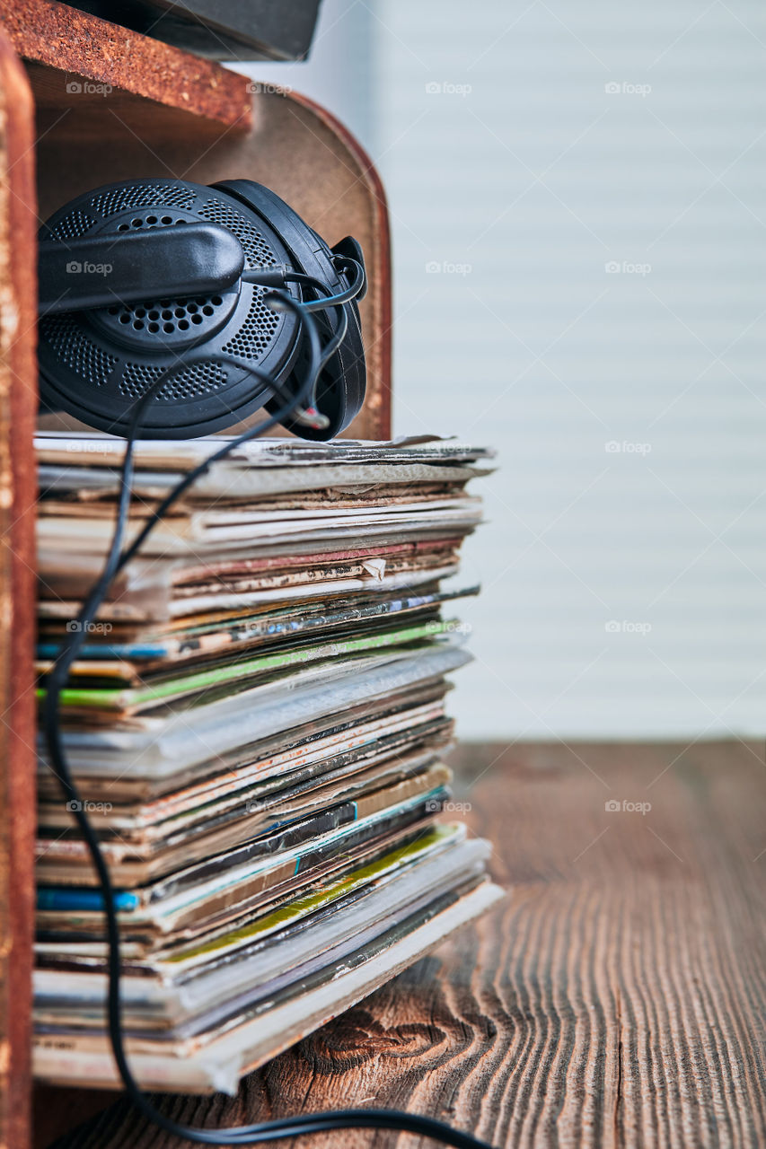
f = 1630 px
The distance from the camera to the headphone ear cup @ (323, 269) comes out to 23.4 in.
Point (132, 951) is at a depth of 18.4 in.
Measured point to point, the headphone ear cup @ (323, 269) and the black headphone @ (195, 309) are 2.3 in apart.
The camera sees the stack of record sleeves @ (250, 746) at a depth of 20.3 in.
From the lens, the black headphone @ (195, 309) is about 22.1 in away.
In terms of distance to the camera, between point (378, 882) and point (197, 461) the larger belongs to point (378, 882).
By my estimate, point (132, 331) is 21.9 in from the camera.
